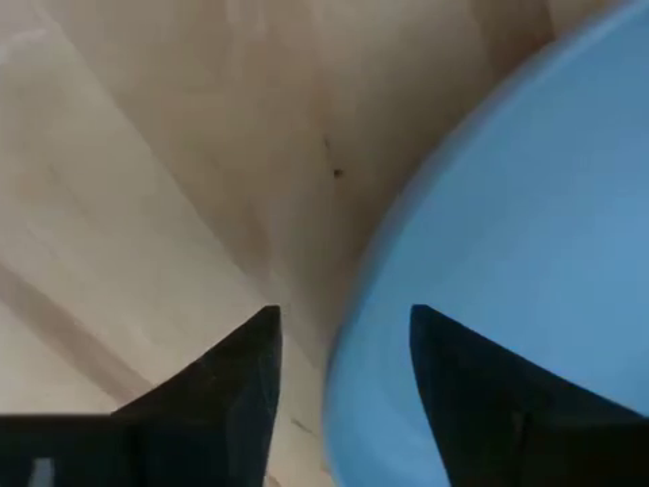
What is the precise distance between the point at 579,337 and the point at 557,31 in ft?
0.30

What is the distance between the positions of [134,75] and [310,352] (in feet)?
0.28

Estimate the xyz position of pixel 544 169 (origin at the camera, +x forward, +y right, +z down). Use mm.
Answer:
(111, 55, -18)

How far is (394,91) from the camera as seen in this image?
0.320ft

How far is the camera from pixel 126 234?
0.10 meters

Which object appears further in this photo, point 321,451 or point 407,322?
point 321,451

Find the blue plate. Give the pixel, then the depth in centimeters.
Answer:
(556, 232), 12.2 centimeters

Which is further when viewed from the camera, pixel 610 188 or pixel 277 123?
pixel 610 188

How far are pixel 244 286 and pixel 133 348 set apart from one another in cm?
3.4

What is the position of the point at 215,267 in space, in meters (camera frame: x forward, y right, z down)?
(0.108, -0.027, 0.006)

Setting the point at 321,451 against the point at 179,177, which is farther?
the point at 321,451

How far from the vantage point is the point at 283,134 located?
3.78 inches

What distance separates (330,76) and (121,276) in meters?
0.07

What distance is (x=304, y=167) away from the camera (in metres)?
0.10

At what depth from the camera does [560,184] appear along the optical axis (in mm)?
114

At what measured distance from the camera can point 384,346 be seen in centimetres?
12.4

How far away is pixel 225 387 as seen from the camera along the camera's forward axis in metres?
0.07

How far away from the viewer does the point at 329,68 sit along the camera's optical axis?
92 millimetres
